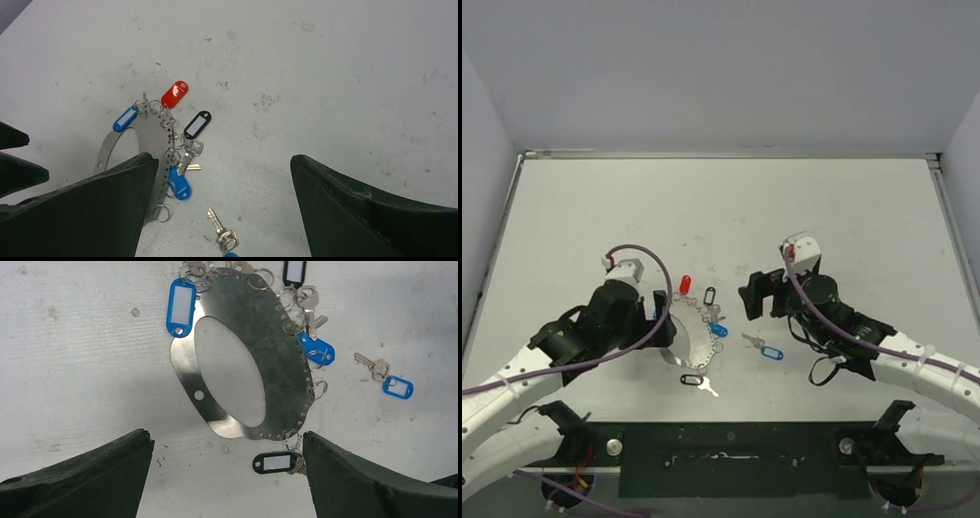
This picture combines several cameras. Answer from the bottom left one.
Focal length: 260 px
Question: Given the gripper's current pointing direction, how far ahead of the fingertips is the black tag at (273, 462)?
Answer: 4.1 cm.

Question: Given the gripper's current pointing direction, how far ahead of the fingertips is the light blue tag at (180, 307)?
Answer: 11.8 cm.

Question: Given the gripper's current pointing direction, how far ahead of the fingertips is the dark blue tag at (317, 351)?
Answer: 12.5 cm.

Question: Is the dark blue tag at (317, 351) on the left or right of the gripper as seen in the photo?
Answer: Right.

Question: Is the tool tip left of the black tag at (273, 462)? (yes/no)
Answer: Yes.

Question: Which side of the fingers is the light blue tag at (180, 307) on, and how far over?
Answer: Left: 4.2 cm.

